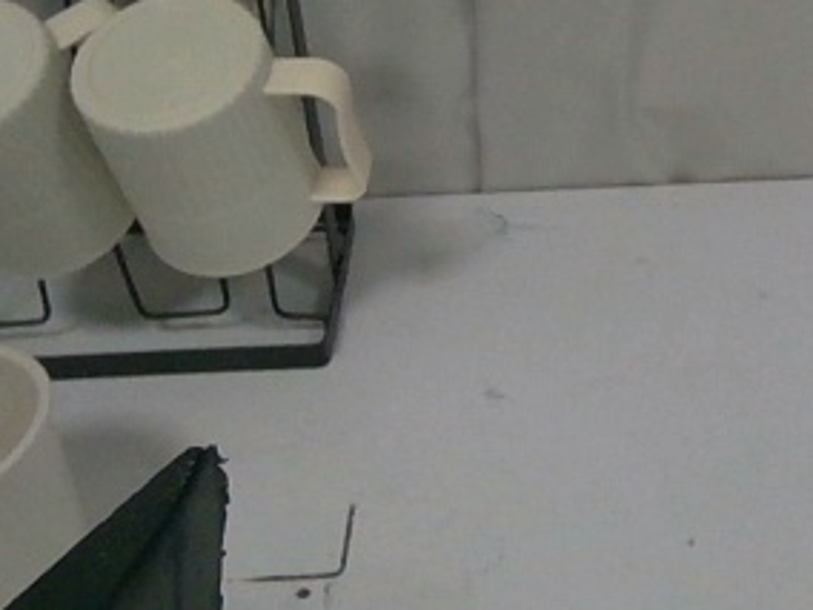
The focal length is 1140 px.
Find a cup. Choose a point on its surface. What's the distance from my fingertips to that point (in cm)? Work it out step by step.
Where the fingertips would meet: pixel (640, 453), depth ≈ 10.0 cm
Cup: pixel (184, 95), depth ≈ 42.5 cm
Forward = object depth - fingertip depth = 42.5 - 10.0 = 32.5 cm
Right of the fingertips ≈ -14.4 cm
Down from the fingertips ≈ -6.0 cm
Total distance = sqrt(forward^2 + right^2 + down^2) = sqrt(32.5^2 + (-14.4)^2 + (-6.0)^2) = 36.1 cm
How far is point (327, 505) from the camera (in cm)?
45.0
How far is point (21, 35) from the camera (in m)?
0.44
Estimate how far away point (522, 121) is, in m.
0.62
